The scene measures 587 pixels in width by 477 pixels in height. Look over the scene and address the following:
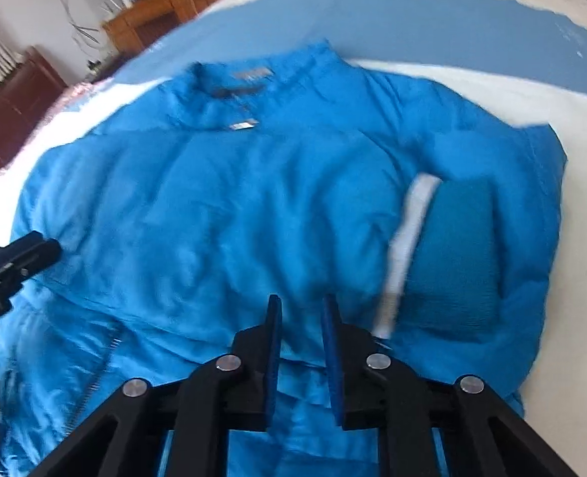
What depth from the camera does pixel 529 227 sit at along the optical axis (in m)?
0.10

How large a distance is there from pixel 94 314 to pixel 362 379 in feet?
0.58

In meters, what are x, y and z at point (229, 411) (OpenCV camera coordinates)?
(-0.015, 0.042, 0.065)

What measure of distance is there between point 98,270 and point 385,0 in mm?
484

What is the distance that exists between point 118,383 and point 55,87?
2.44 m

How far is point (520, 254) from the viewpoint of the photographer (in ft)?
0.33

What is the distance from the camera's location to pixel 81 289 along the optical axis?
16.9 centimetres

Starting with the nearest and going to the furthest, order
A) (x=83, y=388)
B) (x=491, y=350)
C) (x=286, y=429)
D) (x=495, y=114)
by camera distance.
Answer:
(x=491, y=350), (x=286, y=429), (x=83, y=388), (x=495, y=114)

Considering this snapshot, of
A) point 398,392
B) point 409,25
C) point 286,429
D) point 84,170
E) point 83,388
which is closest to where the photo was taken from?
point 398,392

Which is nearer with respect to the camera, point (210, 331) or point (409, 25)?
point (210, 331)

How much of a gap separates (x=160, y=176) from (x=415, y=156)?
0.17m

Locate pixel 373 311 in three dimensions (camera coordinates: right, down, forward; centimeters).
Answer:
(3.1, 2.9, 11.5)

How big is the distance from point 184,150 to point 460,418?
215 millimetres

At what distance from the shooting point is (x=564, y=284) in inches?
4.66

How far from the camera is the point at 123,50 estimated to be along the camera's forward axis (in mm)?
2052

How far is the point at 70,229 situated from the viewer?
0.650 feet

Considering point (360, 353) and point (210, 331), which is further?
point (210, 331)

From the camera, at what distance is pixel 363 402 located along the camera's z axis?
66mm

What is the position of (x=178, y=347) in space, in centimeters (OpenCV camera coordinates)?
(-5.8, 5.5, 14.1)

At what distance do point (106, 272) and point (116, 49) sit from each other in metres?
2.91

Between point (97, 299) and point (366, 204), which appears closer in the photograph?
point (366, 204)

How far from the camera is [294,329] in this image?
0.12 metres

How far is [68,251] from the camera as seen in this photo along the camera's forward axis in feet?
0.61
